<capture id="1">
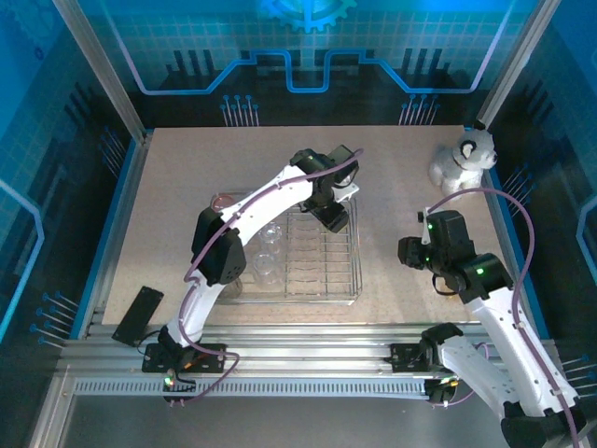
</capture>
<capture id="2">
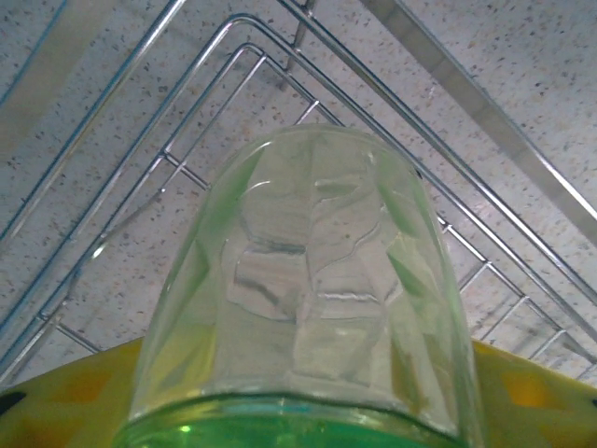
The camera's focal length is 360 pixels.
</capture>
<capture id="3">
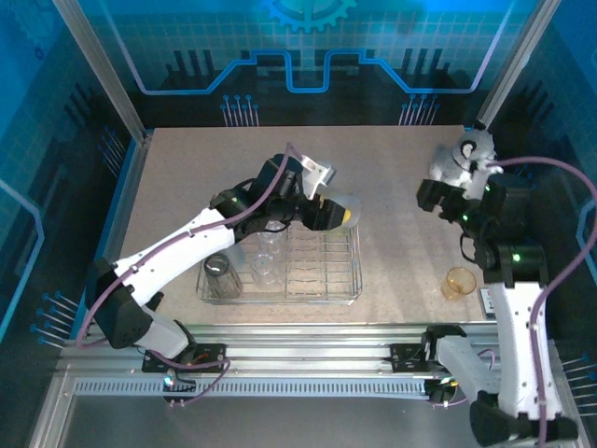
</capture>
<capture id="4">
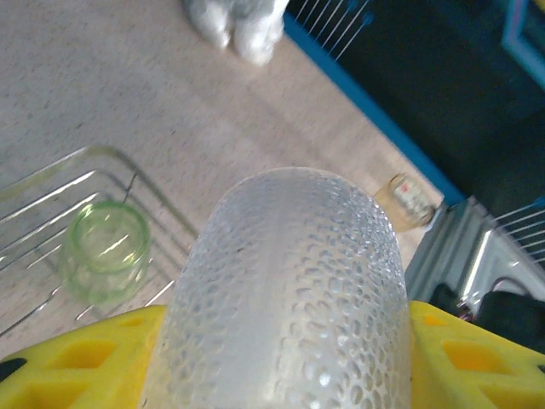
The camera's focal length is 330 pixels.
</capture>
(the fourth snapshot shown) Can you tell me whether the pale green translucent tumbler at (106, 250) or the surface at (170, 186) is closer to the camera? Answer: the pale green translucent tumbler at (106, 250)
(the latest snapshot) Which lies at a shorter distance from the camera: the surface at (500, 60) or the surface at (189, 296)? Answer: the surface at (189, 296)
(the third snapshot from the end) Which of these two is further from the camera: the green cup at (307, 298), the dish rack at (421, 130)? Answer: the dish rack
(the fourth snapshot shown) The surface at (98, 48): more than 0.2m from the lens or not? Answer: yes
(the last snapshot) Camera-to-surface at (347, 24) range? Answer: about 0.586m
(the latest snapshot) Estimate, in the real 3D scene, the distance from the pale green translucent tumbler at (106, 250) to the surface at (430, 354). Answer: about 0.222m
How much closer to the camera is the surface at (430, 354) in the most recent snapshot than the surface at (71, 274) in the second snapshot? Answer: 0.146m
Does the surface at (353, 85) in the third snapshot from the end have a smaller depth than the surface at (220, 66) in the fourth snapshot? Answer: yes
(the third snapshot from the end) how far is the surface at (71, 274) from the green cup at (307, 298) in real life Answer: about 0.202m
